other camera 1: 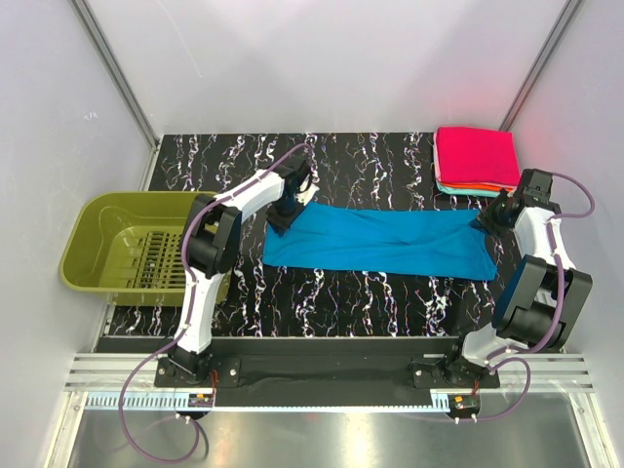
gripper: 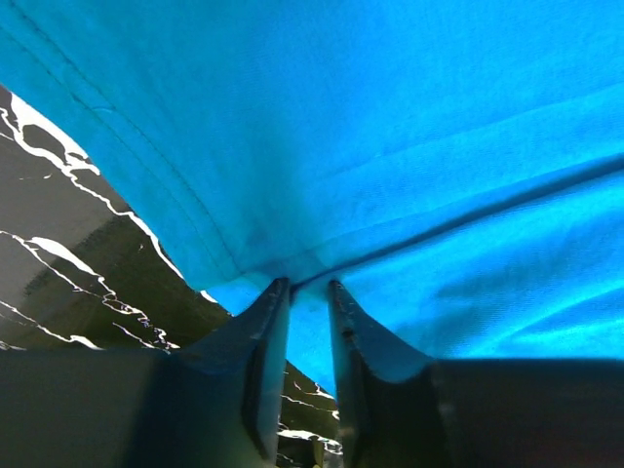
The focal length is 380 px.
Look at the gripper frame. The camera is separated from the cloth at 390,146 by 10.4 cm.
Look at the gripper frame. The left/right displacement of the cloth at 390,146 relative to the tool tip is 2.3 cm to the right.
